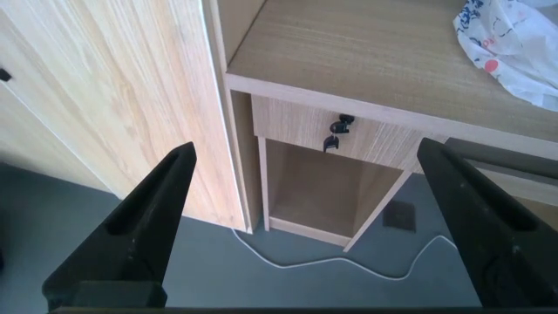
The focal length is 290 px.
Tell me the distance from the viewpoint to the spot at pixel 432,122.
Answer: 34.8 centimeters
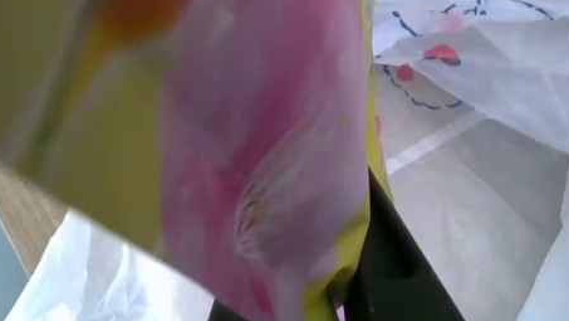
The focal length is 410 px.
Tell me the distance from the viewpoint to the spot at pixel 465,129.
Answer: 28.3 centimeters
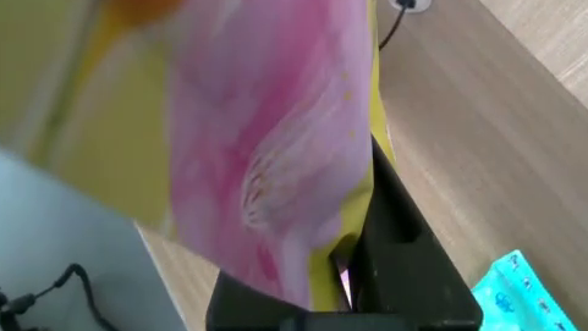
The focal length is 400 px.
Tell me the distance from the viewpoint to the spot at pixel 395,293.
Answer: 7.3 centimeters
